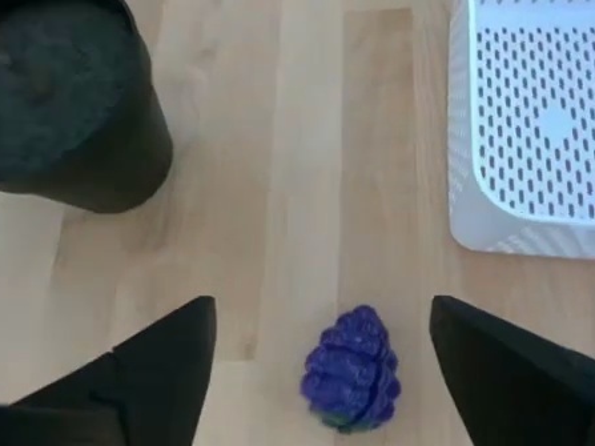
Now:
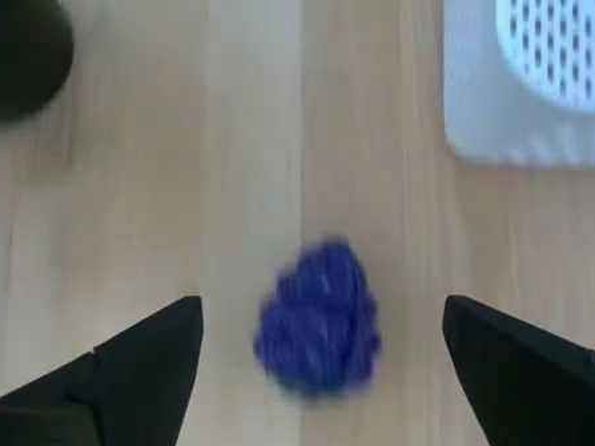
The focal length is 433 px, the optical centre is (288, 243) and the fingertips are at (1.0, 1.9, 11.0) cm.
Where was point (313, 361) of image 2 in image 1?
[347, 399]
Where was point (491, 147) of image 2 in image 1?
[484, 240]
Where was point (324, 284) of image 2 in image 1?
[356, 337]
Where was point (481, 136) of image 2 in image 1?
[474, 232]
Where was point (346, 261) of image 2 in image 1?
[373, 320]
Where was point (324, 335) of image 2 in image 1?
[357, 377]
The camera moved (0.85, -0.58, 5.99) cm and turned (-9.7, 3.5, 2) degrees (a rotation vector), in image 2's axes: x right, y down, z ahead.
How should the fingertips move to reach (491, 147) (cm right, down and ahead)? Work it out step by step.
Same point in image 1: (484, 240)
Lens distortion: small
With the camera's turn undone = (484, 240) rotated by (9.7, -3.5, -2) degrees = (454, 161)
Disparity in x = 454 − 491 = -37 px
Pixels from centre = 454 − 288 = 166 px
Depth = (focal length × move right − pixels from centre × move ahead) / disparity = (433 × 0.85 − 166 × 5.99) / (-37) = (368.05 − 994.34) / (-37) = -626.29 / (-37) = 16.9 cm
Right of the camera = (x − centre x) × depth / focal length = (491 − 288) × 16.9 / 433 = 7.9 cm
Down from the camera = (y − centre y) × depth / focal length = (147 − 243) × 16.9 / 433 = -3.7 cm
From the fingertips = (right, down, depth) − fingertips = (7.9, -3.7, 16.9) − (1.0, 1.9, 11.0) = (6.9, -5.6, 5.9) cm
Between the fingers? no
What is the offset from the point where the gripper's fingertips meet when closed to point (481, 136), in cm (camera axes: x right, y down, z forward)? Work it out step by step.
Same point in image 1: (474, 232)
Lens distortion: small
With the camera's turn undone = (474, 232) rotated by (9.7, -3.5, -2) degrees = (445, 153)
Disparity in x = 445 − 481 = -36 px
Pixels from centre = 445 − 288 = 157 px
Depth = (focal length × move right − pixels from centre × move ahead) / disparity = (433 × 0.85 − 157 × 5.99) / (-36) = (368.05 − 940.43) / (-36) = -572.38 / (-36) = 15.9 cm
Right of the camera = (x − centre x) × depth / focal length = (481 − 288) × 15.9 / 433 = 7.1 cm
Down from the camera = (y − centre y) × depth / focal length = (136 − 243) × 15.9 / 433 = -3.9 cm
From the fingertips = (right, down, depth) − fingertips = (7.1, -3.9, 15.9) − (1.0, 1.9, 11.0) = (6.1, -5.8, 4.9) cm
Between the fingers? no
